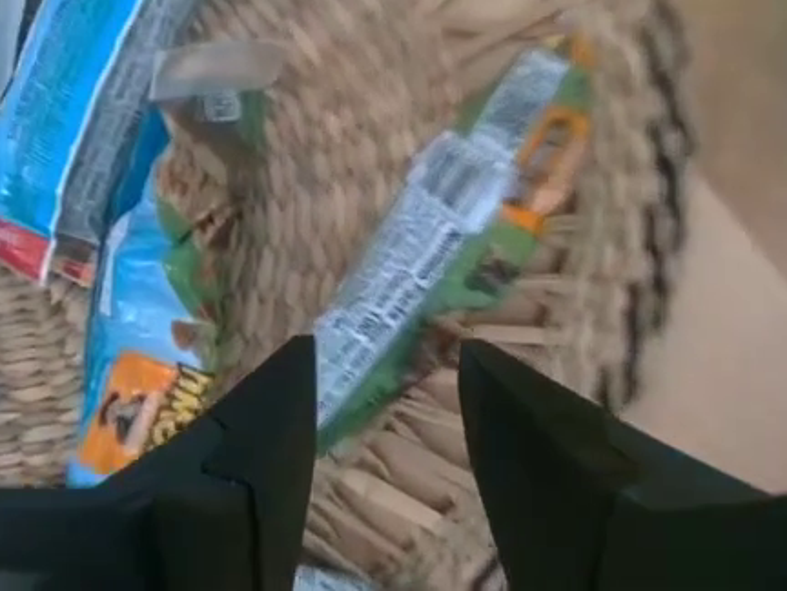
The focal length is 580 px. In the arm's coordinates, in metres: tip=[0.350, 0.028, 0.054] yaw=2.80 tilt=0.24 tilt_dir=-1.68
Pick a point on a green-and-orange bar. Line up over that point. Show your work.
Green-and-orange bar: at (461, 225)
Where the gripper would land: (393, 310)
Offset right in the image ≈ 0.018 m
Offset up in the image ≈ 0.021 m
Image right, in the arm's axes = (cos(yaw), sin(yaw)) = (cos(2.80), sin(2.80)) = (-0.942, 0.335)
Image up, in the arm's axes = (-sin(yaw), cos(yaw)) = (-0.335, -0.942)
Move = offset right × image right + offset up × image up = 0.018 × (-0.942, 0.335) + 0.021 × (-0.335, -0.942) = (-0.024, -0.014) m
New position = tip + move = (0.350, 0.028) + (-0.024, -0.014) = (0.326, 0.014) m
Length of the move = √((-0.024)² + (-0.014)²) = 0.028 m
Lined up before moving (within 0.02 m)? 0.028 ≥ 0.02, so no
